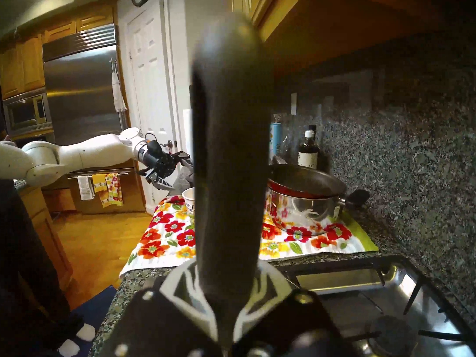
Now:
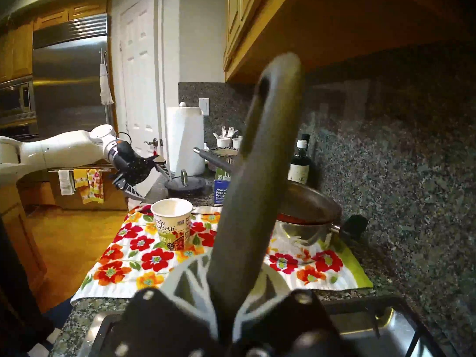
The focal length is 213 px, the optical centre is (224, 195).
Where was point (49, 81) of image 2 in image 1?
[63, 92]
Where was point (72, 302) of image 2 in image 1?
[121, 275]
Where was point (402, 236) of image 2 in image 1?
[402, 206]
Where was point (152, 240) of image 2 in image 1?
[183, 224]
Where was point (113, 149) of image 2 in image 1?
[142, 148]
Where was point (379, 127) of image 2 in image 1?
[376, 113]
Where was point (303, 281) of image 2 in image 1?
[316, 248]
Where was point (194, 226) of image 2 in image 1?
hidden
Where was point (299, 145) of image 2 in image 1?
[307, 135]
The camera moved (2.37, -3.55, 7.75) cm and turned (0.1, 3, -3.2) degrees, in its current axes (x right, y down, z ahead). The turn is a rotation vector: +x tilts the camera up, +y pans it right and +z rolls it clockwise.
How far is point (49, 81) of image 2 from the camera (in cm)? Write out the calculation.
In image 1: (63, 92)
Lens distortion: too large to triangulate
Depth ≈ 186.1 cm
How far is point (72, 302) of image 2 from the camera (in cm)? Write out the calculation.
In image 1: (121, 275)
Lens distortion: too large to triangulate
Depth ≈ 33.5 cm
